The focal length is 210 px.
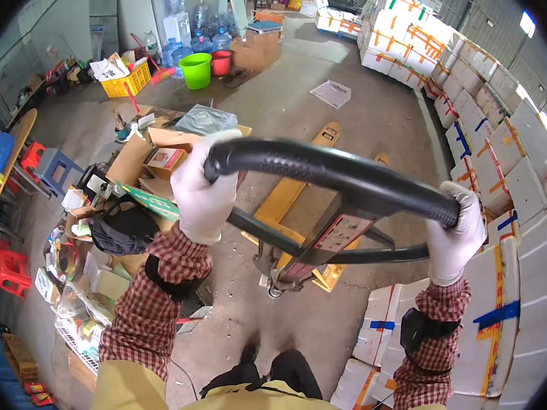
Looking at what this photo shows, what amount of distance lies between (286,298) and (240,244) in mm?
447

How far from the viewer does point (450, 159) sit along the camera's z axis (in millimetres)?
1838

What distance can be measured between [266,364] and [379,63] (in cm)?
356.1

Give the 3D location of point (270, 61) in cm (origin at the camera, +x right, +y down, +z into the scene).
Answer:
(-3.4, -183.0, 223.8)

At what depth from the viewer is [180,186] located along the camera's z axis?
19.7 cm

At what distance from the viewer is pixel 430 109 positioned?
2.341 meters

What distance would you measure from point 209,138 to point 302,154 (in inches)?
3.77

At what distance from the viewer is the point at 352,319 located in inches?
47.25

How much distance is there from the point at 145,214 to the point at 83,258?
0.427 meters

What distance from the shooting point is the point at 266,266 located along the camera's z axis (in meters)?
1.084

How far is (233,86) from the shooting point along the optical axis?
1.987 metres

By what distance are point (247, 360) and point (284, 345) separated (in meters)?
0.291

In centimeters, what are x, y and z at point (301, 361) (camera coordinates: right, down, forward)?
(10.9, 59.3, 63.4)

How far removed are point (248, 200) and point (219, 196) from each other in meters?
1.254

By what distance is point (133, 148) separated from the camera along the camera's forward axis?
0.729 m

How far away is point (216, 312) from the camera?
3.681 feet

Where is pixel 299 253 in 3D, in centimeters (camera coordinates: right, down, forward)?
(4.9, 9.0, 38.6)

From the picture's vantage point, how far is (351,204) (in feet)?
0.632
